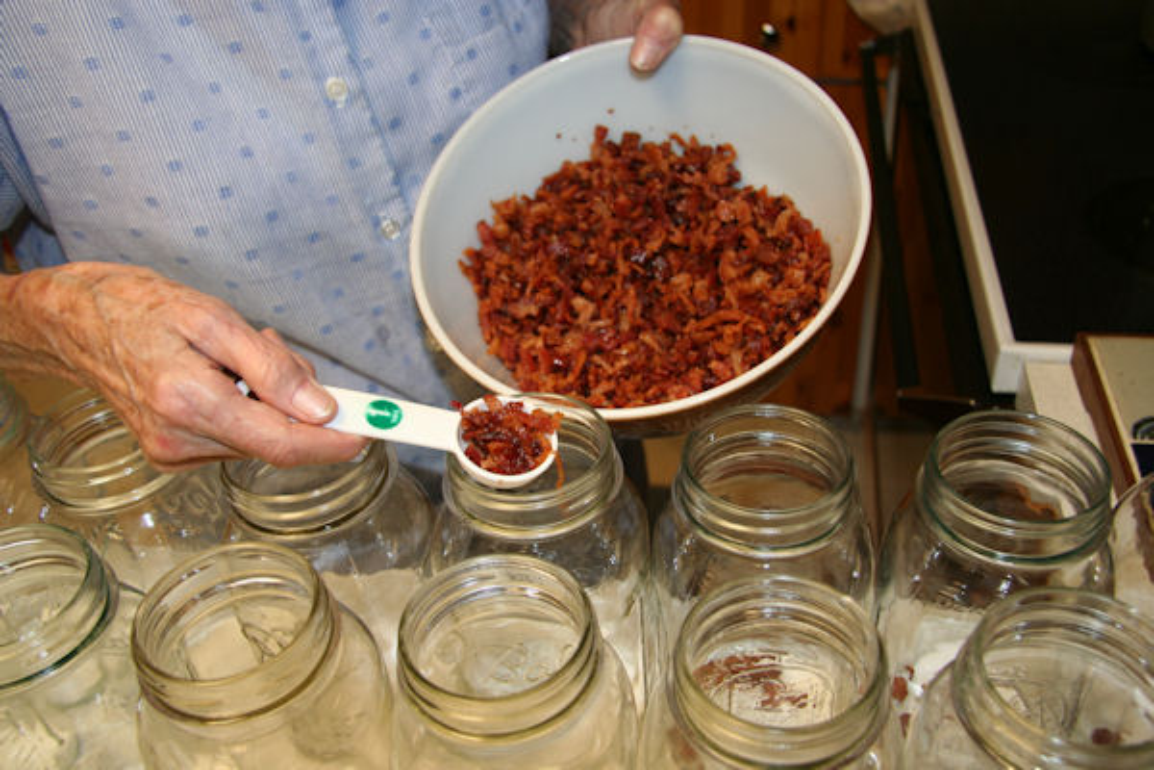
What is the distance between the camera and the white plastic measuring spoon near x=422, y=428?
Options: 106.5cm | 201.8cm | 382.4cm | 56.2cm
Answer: 56.2cm
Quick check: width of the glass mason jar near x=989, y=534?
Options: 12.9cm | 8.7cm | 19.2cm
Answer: 8.7cm
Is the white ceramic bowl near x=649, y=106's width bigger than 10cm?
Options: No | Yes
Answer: Yes
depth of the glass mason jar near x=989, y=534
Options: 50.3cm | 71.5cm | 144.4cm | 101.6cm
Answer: 50.3cm
